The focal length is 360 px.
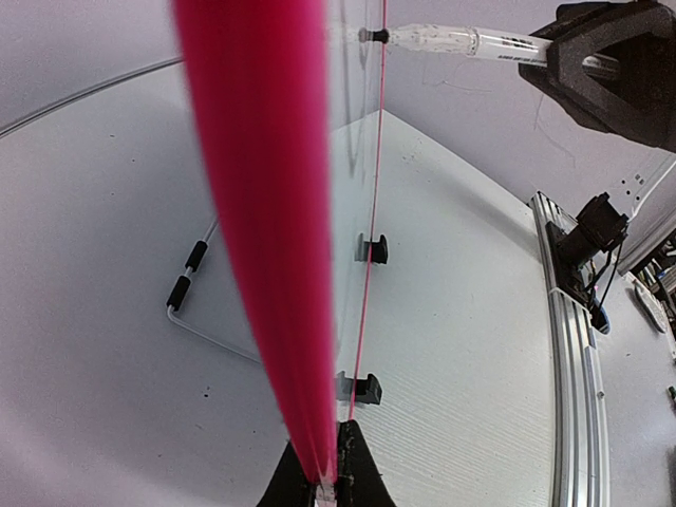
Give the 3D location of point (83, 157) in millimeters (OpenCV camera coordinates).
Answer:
(-259, -94, 312)

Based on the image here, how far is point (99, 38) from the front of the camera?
38.1 centimetres

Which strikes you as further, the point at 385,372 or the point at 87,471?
the point at 385,372

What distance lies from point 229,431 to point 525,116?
72.0 cm

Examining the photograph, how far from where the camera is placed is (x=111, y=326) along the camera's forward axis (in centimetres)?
22.3

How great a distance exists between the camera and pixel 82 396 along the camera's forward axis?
183 mm

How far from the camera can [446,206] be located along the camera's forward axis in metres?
0.516

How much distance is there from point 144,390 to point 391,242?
0.297 metres

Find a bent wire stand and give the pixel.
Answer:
[180, 293]

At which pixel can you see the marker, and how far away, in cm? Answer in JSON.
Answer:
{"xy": [453, 40], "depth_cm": 8.7}

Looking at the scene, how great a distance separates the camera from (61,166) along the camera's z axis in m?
0.293

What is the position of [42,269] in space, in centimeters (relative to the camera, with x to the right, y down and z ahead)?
(-22.7, 1.8, 22.2)

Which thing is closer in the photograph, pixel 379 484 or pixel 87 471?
pixel 379 484

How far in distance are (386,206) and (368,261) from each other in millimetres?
111

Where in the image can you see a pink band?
(255,210)

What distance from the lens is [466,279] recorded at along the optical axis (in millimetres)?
417

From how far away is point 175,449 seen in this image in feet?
0.621

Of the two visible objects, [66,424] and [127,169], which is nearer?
[66,424]

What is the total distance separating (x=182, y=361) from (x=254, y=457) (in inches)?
3.27

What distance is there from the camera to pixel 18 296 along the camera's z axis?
20.0 centimetres
